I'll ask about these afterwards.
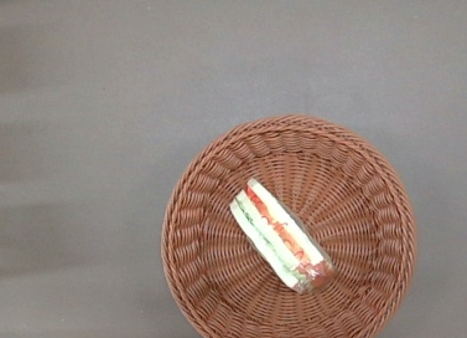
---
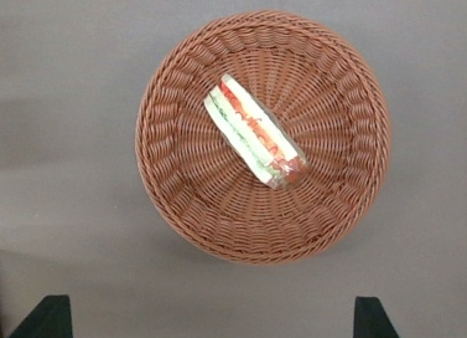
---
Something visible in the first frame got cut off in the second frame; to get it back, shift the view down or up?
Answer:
Up
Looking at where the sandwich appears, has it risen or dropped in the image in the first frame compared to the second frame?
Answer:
Dropped
